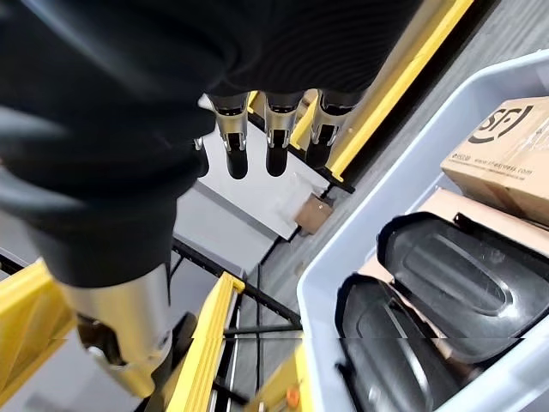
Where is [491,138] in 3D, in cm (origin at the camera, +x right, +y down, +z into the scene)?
(31.9, -11.2, 37.7)

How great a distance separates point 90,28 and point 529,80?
53.5 centimetres

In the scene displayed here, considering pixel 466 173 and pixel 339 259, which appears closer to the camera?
pixel 466 173

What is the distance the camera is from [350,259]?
0.53 meters

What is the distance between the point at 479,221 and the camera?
0.35m

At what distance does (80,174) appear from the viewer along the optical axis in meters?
0.05

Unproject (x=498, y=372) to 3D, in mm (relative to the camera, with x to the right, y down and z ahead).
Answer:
(193, 125, 219)

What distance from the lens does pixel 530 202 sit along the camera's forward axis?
0.961ft

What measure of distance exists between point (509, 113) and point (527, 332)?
11.85 inches

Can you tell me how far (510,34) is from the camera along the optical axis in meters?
1.03

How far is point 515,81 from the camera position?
0.39 metres

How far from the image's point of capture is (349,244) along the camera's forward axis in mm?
523

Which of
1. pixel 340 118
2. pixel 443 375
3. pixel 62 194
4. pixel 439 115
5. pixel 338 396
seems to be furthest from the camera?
pixel 439 115

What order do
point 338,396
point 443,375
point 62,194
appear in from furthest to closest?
point 338,396 → point 443,375 → point 62,194

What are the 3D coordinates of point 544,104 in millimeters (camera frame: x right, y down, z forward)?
(348, -142, 328)

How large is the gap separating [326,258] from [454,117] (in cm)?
32.3

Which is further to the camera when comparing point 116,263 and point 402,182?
point 402,182

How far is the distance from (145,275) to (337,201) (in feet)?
5.29

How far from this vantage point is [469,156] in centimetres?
39.4

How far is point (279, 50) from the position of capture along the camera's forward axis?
0.220 ft

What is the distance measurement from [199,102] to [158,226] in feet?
0.10

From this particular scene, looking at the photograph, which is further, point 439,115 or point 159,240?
point 439,115

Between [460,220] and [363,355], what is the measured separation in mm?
231
